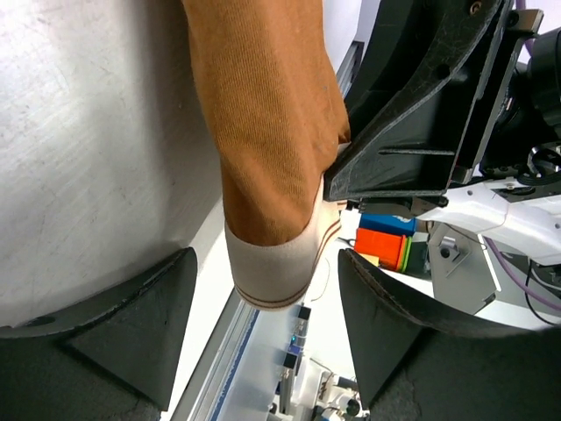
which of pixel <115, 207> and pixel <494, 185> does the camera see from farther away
Pixel <494, 185>
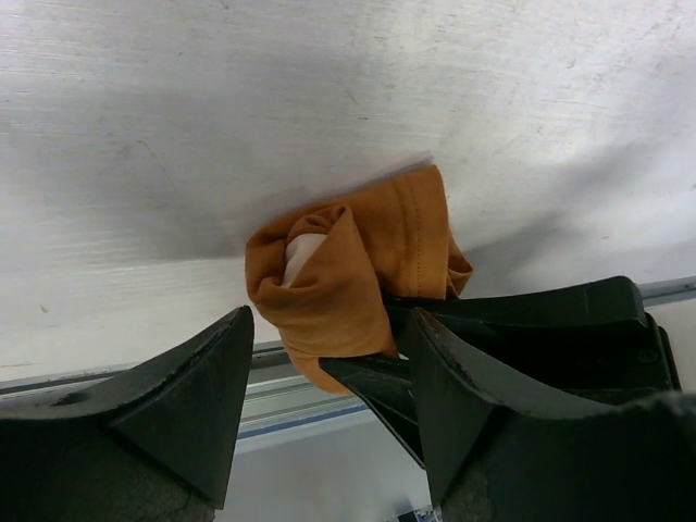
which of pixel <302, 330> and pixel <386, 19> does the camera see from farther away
Pixel <302, 330>
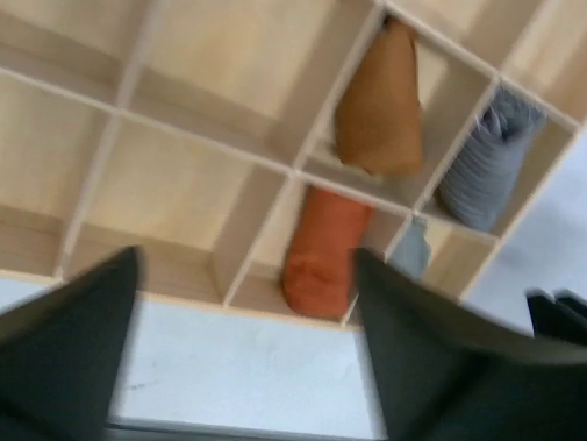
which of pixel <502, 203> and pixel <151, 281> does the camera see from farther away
Pixel <502, 203>
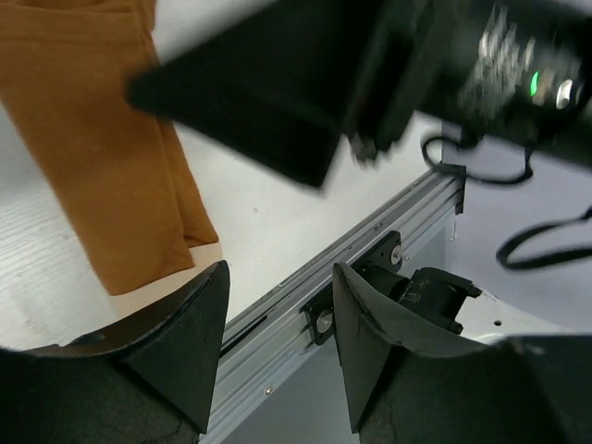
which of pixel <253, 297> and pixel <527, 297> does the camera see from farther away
Pixel <527, 297>
